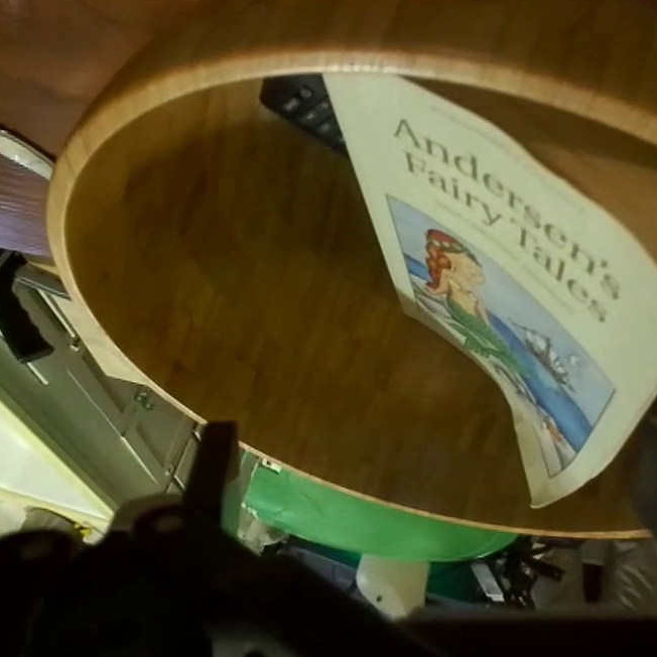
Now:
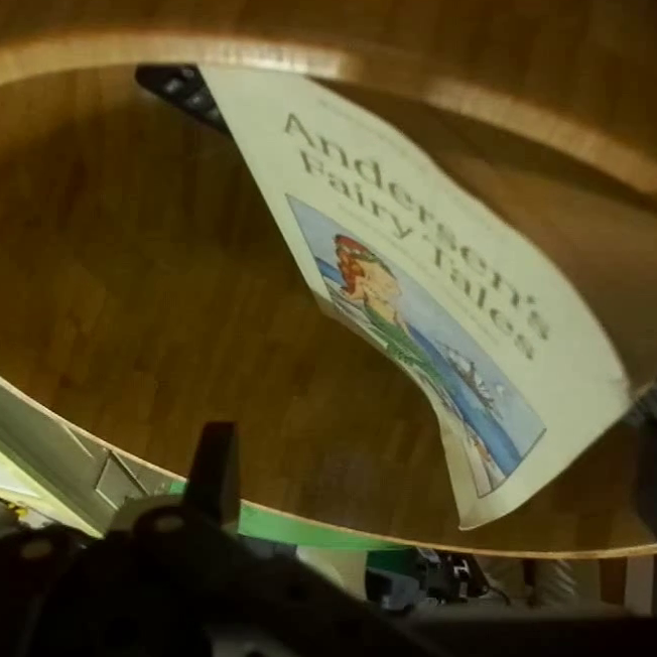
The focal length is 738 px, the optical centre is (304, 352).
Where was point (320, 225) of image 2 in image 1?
[415, 221]
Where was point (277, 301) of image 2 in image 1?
[363, 303]
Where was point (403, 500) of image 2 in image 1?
[478, 485]
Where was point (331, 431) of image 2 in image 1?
[410, 422]
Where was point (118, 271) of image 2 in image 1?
[225, 271]
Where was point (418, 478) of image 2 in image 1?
[493, 465]
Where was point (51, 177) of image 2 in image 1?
[177, 186]
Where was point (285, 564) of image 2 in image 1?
on the gripper
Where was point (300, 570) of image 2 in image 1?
on the gripper
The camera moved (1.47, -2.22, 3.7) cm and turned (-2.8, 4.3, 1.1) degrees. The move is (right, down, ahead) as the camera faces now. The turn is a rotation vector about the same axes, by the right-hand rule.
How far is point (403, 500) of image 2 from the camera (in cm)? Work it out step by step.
In image 1: (478, 485)
Lens distortion: small
Corrected for the turn = (478, 485) rotated by (2.8, -4.3, -1.1) degrees = (421, 444)
Shift in y = 444 − 500 = -56 px
Pixels from centre = 444 − 352 = 92 px
Depth = (focal length × move down − pixels from centre × move ahead) ÷ shift = (738 × (-2.22) − 92 × 3.7) ÷ (-56) = (-1638.36 − 340.4) ÷ (-56) = -1978.76 ÷ (-56) = 35.3 cm
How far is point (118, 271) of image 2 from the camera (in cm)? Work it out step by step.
In image 1: (225, 271)
Lens distortion: small
Corrected for the turn = (225, 271) rotated by (2.8, -4.3, -1.1) degrees = (166, 235)
Shift in x = 166 − 118 = 48 px
Pixels from centre = 166 − 304 = -138 px
Depth = (focal length × move right − pixels from centre × move ahead) ÷ shift = (738 × 1.47 − (-138) × 3.7) ÷ 48 = (1084.86 − (-510.6)) ÷ 48 = 1595.46 ÷ 48 = 33.2 cm
